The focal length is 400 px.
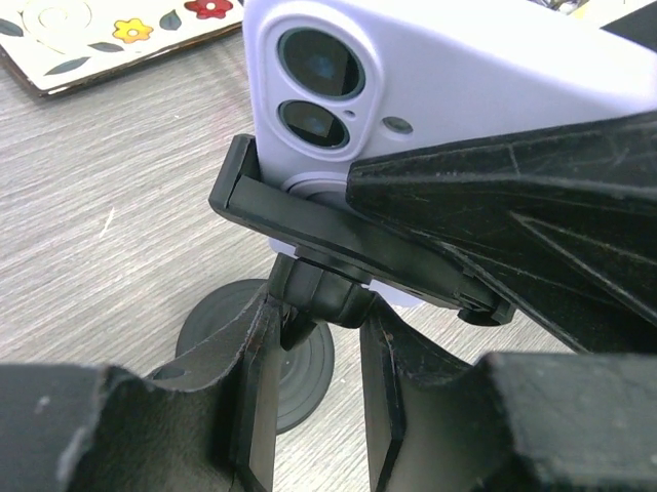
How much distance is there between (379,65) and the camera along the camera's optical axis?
0.06m

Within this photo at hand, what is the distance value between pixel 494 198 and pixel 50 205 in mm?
322

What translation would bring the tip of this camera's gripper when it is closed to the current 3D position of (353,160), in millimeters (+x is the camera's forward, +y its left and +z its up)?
(-58, -9, 38)

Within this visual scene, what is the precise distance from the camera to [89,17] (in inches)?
13.66

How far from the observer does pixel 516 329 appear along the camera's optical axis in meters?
0.37

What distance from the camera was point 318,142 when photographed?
89mm

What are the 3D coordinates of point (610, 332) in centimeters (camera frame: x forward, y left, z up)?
(8.6, -6.0, -1.8)

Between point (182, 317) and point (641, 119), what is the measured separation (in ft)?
0.94

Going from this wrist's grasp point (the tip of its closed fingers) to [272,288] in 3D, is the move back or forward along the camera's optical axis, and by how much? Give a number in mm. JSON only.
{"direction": "back", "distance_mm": 32}

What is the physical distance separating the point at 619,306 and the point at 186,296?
0.27 m

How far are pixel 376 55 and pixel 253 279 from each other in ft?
0.86

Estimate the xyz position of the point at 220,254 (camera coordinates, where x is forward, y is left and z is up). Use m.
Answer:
(0.315, 0.085, -0.005)

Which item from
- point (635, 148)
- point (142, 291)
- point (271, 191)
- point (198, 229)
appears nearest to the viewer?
point (635, 148)

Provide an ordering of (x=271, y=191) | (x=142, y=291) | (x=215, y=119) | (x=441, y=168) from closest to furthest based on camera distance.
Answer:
(x=441, y=168), (x=271, y=191), (x=142, y=291), (x=215, y=119)

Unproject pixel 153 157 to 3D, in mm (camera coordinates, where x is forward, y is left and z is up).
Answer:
(329, 144, 75)

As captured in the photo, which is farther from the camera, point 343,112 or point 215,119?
point 215,119

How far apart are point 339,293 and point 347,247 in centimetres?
1.6

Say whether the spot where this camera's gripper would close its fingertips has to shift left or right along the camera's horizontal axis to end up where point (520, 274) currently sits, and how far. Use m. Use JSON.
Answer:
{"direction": "right", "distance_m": 0.047}

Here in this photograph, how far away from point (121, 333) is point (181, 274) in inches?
2.24

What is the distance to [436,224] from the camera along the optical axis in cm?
8.9

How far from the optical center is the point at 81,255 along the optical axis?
285mm

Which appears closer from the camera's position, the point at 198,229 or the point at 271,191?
the point at 271,191

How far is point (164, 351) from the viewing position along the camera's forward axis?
0.913 ft

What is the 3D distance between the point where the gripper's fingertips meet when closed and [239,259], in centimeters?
18.2

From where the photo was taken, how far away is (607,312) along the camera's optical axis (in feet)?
0.28

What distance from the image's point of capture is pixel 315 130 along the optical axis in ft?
0.28

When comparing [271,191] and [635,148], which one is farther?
[271,191]
